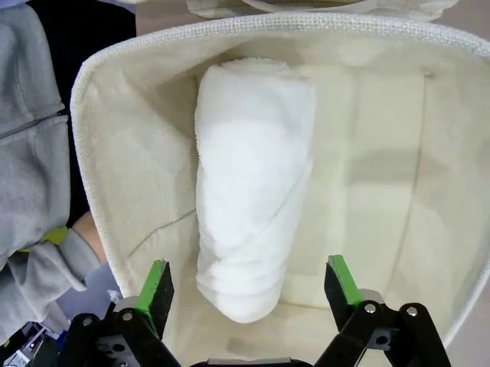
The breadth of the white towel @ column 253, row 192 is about 0.081 meters.
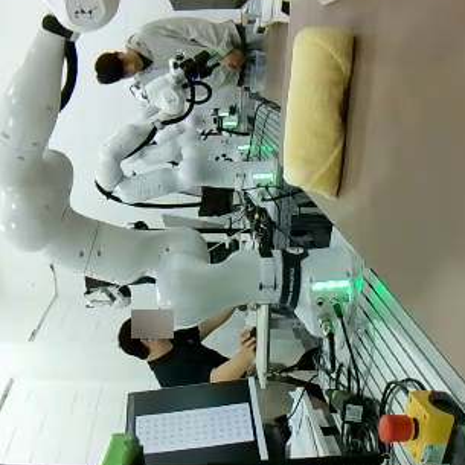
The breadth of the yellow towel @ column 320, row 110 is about 0.080 meters.
